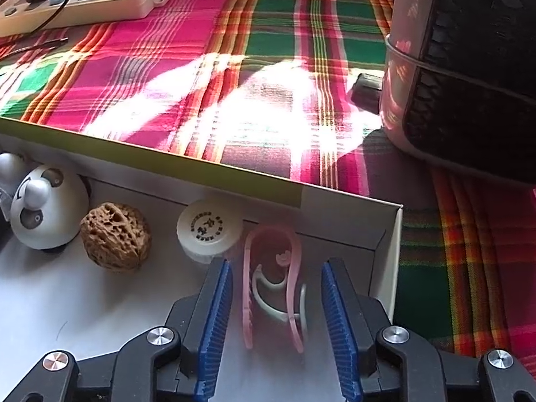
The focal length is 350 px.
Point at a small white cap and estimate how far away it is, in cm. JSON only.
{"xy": [210, 230], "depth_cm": 13.3}
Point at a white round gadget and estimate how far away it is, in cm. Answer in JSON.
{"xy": [46, 205], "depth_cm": 13.9}
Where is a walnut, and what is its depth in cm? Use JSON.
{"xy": [116, 235], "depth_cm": 12.7}
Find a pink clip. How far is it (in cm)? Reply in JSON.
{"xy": [272, 294], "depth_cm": 13.1}
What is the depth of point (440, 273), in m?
0.142
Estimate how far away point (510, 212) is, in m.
0.161
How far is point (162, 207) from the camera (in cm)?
16.0
